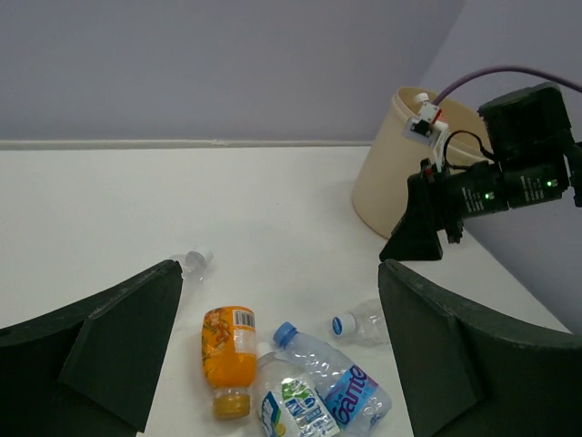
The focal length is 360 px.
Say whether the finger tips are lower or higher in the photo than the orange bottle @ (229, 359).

In the photo, the finger tips appear higher than the orange bottle @ (229, 359).

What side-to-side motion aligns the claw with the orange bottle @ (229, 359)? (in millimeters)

It's 65 mm left.

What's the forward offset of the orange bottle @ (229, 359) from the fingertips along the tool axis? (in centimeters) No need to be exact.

Around 5 cm forward.

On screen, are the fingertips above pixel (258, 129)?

No.

